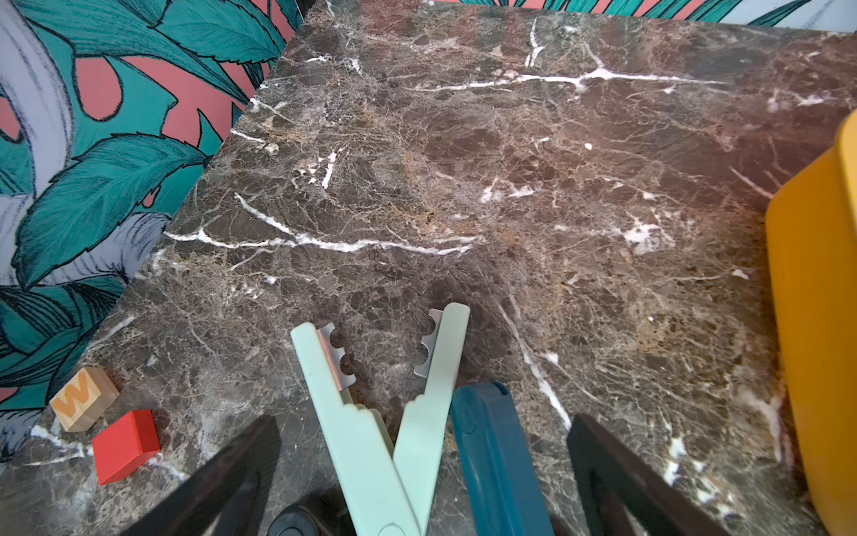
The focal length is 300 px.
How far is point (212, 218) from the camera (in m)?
0.280
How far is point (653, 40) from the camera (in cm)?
29.6
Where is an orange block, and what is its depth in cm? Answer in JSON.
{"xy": [87, 395], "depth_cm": 21.5}
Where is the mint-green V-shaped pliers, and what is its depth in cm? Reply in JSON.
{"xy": [388, 486], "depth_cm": 16.2}
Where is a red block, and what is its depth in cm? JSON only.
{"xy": [126, 443], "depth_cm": 19.8}
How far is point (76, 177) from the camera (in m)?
0.253
